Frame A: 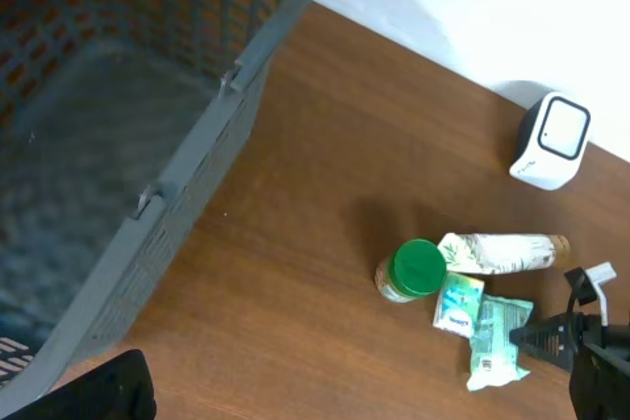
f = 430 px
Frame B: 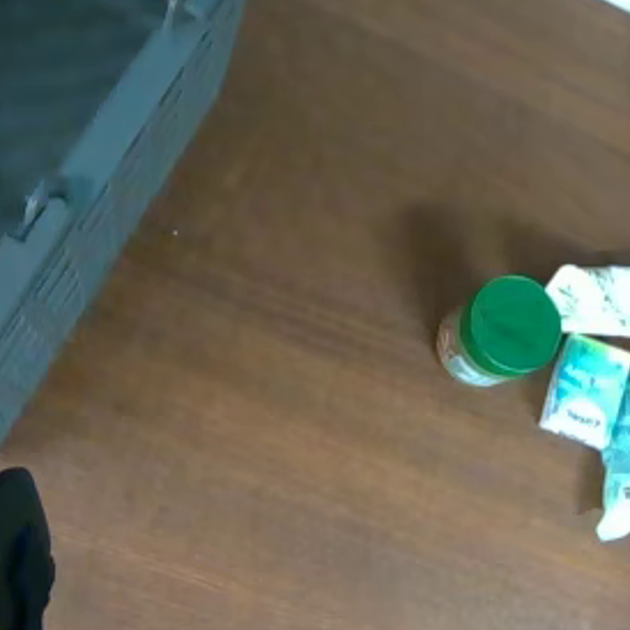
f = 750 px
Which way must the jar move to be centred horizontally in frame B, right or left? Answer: left
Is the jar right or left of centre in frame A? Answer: right
